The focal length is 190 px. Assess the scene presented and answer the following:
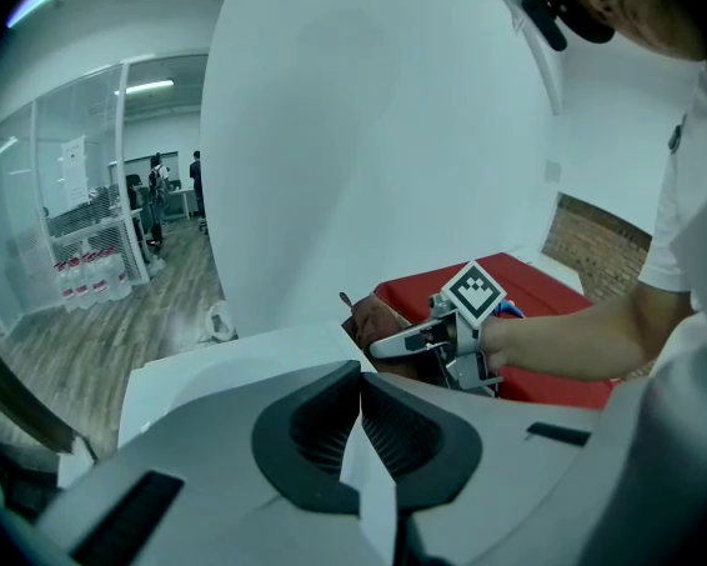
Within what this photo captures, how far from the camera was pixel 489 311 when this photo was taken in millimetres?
207

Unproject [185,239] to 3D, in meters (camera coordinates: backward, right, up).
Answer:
(-2.623, -2.929, 0.752)

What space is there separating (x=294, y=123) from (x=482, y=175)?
2.353 feet

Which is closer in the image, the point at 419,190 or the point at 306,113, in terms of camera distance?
the point at 306,113

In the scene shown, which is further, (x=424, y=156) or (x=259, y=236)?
(x=424, y=156)

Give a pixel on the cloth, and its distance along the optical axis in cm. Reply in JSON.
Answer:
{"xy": [365, 326], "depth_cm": 27.8}

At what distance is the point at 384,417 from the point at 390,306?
46.2 cm

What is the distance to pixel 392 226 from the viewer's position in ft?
1.578

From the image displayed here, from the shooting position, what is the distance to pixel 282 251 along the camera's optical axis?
35.8cm

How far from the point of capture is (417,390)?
0.079 meters

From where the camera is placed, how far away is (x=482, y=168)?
1.876 ft

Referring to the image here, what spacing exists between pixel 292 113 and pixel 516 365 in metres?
0.518

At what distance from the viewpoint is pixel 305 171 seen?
304 mm

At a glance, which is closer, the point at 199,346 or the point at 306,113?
the point at 306,113

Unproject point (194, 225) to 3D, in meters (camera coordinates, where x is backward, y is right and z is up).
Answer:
(-3.301, -3.453, 1.232)

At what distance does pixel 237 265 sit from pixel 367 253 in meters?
0.301

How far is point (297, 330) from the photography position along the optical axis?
0.819ft

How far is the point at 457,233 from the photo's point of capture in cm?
67.1
